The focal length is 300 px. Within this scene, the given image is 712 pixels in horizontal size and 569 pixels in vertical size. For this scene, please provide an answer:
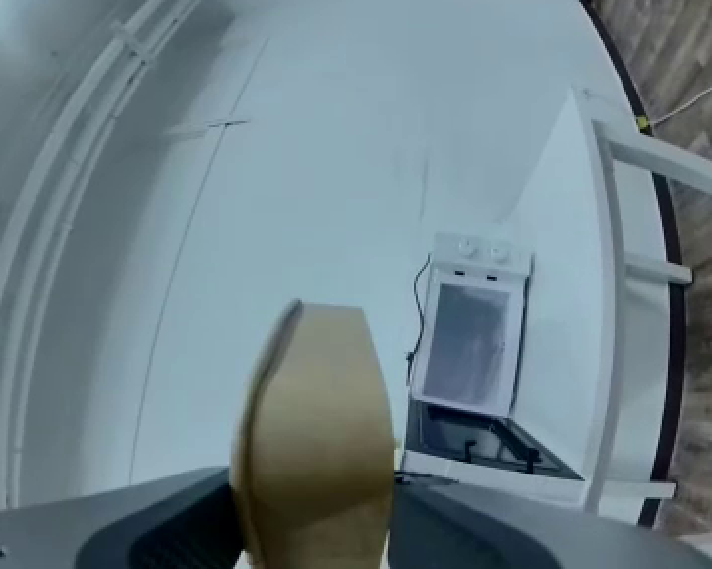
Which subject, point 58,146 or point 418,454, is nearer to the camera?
point 418,454

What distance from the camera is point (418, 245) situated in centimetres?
121.6

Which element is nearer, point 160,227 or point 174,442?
point 174,442

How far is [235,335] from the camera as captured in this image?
1278mm

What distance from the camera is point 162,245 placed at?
1.54m

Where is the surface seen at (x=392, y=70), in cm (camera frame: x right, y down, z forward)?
(22.6, -118.8, 152.9)

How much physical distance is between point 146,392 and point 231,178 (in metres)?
1.27

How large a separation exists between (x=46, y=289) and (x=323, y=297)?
160.6 centimetres

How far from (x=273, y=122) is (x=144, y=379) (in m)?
1.61

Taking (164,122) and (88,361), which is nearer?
(88,361)

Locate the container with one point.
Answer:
[315,454]

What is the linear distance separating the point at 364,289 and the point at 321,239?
305 millimetres

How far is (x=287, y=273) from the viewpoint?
4.295ft

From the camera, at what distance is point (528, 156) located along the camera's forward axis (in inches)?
47.76

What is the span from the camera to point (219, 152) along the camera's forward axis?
163.8 centimetres

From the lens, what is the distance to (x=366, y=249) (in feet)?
4.14

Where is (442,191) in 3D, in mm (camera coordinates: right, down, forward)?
(366, -392, 1257)

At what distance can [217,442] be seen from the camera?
1.15m
